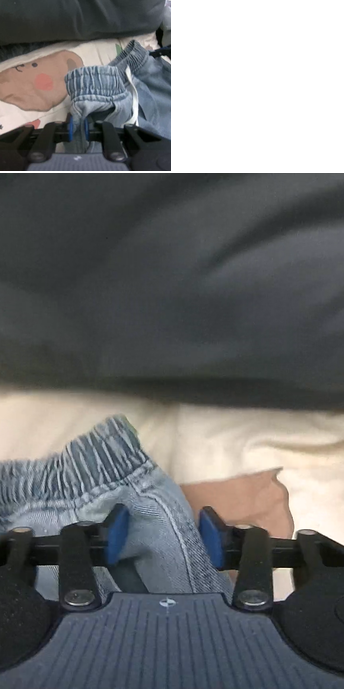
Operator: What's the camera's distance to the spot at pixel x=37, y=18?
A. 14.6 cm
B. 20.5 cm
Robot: B.
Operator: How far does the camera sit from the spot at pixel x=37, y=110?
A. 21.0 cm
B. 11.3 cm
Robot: A.
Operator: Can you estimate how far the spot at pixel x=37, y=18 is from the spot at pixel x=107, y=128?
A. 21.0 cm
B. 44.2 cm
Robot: A.
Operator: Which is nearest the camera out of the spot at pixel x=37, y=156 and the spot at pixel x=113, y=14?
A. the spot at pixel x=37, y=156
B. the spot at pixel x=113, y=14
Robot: A.
